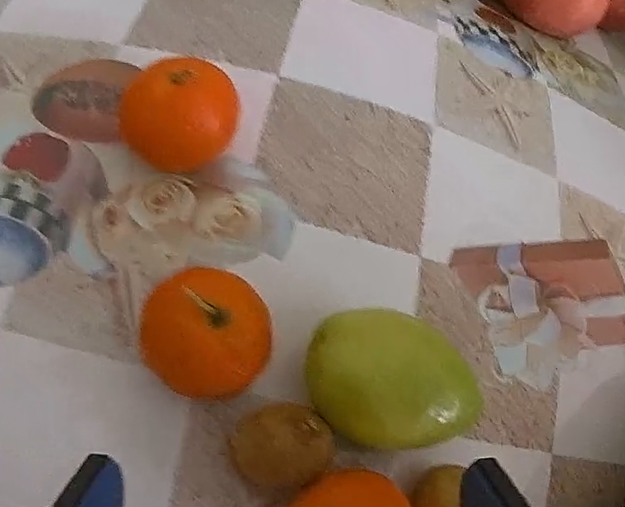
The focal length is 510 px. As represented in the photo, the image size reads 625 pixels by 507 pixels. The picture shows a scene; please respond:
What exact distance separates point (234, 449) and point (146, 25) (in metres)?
0.174

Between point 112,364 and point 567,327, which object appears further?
point 567,327

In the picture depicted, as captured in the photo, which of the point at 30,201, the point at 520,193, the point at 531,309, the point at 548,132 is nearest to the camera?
the point at 30,201

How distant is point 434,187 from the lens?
0.196 metres

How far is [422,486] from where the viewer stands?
0.457ft

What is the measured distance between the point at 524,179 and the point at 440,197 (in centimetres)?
4.8

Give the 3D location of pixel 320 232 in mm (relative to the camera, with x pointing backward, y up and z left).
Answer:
(-177, 7, -3)

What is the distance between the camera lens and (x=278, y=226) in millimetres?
174

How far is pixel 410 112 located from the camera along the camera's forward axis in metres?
0.207

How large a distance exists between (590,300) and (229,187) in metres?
0.158

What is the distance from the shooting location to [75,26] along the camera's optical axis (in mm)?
188

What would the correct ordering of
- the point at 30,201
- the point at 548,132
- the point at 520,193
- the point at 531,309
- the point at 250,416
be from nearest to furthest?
the point at 250,416
the point at 30,201
the point at 531,309
the point at 520,193
the point at 548,132

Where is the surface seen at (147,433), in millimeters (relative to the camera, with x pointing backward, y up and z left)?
(-138, -53, 49)

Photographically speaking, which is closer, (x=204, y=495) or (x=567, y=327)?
(x=204, y=495)

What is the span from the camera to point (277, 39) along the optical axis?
0.206 meters

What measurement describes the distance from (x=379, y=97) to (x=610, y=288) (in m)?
0.134

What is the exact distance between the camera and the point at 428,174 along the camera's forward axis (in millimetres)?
198

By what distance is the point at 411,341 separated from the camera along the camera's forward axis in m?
0.134

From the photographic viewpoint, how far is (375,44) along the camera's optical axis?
219 mm

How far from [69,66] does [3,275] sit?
0.300 feet

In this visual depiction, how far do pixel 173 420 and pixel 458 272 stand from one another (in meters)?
0.114

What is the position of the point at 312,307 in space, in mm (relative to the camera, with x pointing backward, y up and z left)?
(-166, -18, 0)

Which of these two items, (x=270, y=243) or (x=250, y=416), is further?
(x=270, y=243)
